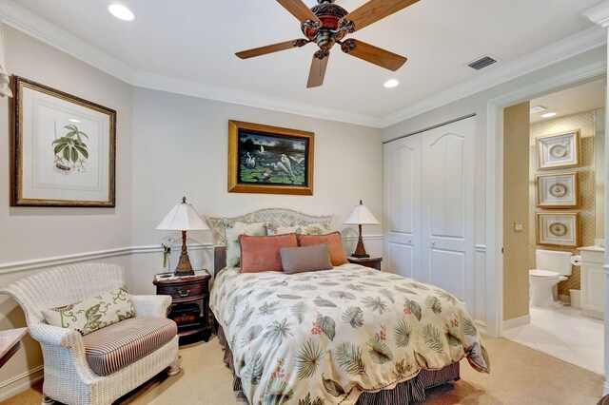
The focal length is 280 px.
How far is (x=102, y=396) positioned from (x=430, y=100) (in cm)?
438

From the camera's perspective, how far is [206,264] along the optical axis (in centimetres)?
337

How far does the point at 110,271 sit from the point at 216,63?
223 centimetres

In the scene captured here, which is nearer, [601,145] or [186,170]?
[186,170]

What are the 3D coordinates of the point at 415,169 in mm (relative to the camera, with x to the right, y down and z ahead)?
(1600, -474, 4035)

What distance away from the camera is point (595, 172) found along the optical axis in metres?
4.02

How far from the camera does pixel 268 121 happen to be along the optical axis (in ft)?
12.4

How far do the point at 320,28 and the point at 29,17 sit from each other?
2.26m

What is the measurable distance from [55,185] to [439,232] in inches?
162

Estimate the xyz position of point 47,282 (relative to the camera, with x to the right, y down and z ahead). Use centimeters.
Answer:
(-191, 60, 208)

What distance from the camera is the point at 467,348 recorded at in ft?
6.69

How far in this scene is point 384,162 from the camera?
15.1 feet

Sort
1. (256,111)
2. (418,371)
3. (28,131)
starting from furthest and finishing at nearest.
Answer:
(256,111)
(28,131)
(418,371)

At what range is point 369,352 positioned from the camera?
1.68 metres

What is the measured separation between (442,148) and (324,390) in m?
3.22

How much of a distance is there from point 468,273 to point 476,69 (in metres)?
2.27

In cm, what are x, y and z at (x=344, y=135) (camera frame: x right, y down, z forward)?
(63, -104, 433)

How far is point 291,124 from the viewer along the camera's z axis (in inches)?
154

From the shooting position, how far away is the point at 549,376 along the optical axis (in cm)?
232

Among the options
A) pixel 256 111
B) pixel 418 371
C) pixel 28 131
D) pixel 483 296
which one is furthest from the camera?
pixel 256 111

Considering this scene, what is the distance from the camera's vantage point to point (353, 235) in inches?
171

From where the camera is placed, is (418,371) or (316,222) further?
(316,222)
